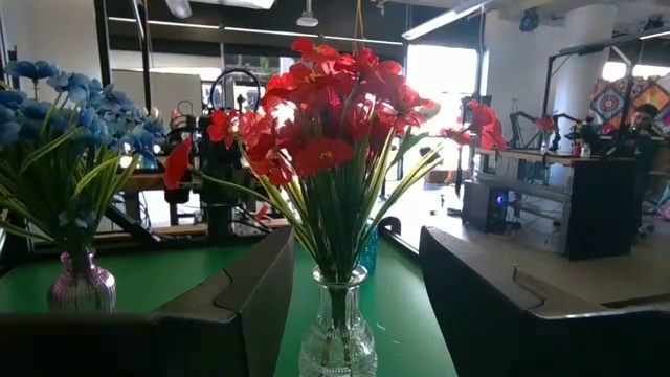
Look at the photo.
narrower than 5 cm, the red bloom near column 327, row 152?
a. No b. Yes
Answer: b. Yes
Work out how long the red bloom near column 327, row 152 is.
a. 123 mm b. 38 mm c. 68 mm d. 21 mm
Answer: b. 38 mm
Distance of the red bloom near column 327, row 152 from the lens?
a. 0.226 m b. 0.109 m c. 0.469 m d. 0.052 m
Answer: a. 0.226 m
